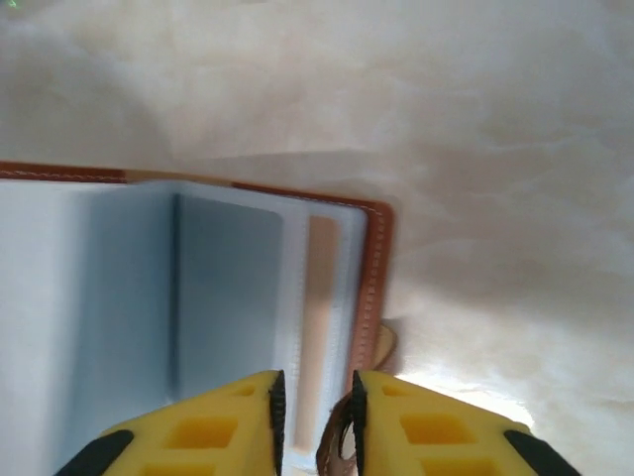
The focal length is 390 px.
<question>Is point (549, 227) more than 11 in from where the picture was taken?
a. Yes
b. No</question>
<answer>b. No</answer>
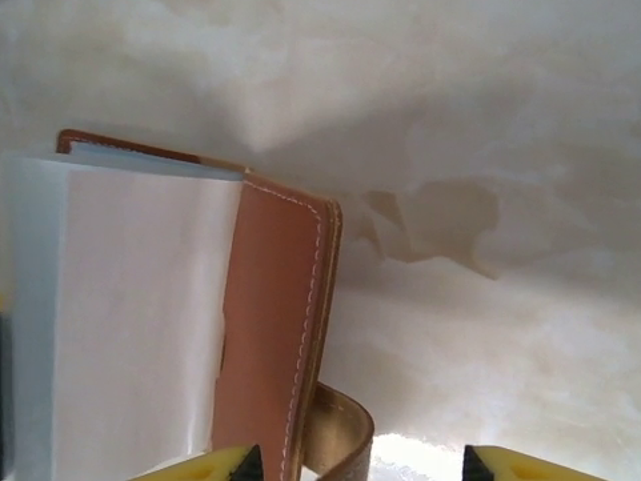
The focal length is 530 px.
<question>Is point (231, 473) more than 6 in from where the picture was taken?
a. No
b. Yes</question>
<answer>a. No</answer>
